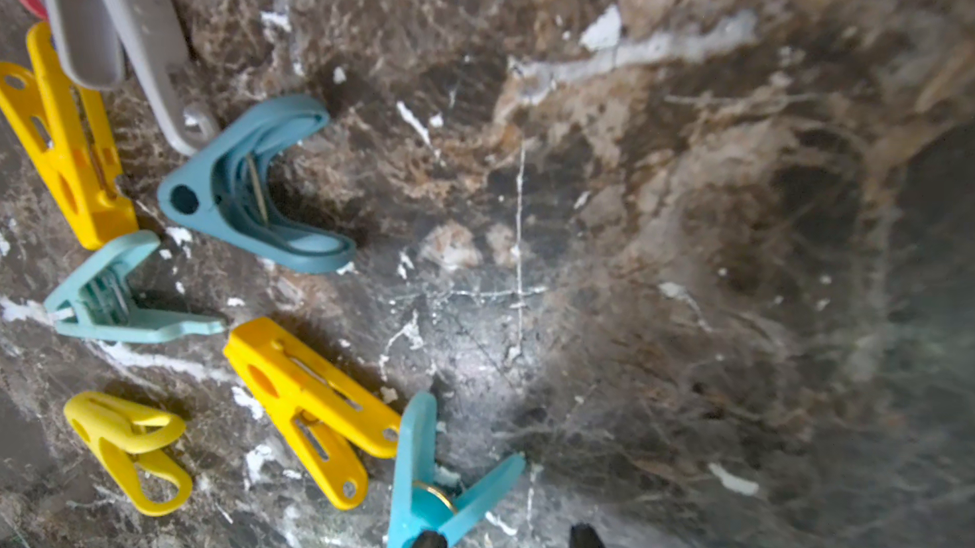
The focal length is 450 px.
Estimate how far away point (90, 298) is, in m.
0.14
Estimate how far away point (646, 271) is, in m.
0.09
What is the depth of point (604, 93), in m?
0.08
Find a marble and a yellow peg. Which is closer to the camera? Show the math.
Marble: at (748, 264), depth: about 8.1 cm
Yellow peg: at (80, 167), depth: about 12.7 cm
Compare the depths: 8.1 < 12.7
Closer: marble
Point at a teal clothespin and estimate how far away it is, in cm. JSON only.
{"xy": [93, 303], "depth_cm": 14.2}
